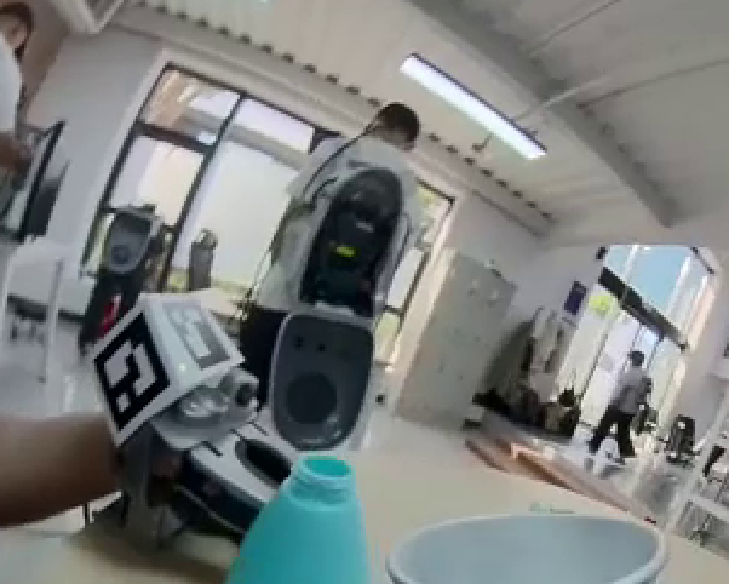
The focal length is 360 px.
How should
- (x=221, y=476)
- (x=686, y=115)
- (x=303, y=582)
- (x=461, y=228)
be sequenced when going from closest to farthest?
(x=303, y=582), (x=221, y=476), (x=686, y=115), (x=461, y=228)

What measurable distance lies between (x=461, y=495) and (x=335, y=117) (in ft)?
14.723

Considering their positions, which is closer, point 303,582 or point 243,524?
point 303,582

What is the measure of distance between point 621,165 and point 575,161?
67.7 centimetres

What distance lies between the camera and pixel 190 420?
219mm

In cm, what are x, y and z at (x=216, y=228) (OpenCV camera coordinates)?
(-158.1, -70.2, 432.2)

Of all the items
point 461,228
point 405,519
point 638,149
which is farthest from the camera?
point 461,228

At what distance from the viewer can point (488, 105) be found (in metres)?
2.588

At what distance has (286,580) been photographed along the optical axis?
124 millimetres

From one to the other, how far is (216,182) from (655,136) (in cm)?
410.5

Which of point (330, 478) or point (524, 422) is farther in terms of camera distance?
point (524, 422)

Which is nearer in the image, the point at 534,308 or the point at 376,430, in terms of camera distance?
the point at 376,430

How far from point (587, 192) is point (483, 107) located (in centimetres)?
174.2

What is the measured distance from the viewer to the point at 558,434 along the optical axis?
4274mm

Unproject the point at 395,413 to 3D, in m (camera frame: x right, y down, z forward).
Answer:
(0.297, 1.309, 3.987)

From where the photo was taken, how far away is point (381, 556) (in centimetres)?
27.9

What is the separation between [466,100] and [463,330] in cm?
235.5

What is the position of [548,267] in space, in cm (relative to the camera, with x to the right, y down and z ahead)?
(241.9, -44.5, 471.0)

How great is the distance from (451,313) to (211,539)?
3.906 meters

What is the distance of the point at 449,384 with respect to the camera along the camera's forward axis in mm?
4086

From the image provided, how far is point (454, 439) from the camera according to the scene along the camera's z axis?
3.639 m

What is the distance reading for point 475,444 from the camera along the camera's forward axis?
3.434 m

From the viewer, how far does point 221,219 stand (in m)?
4.330
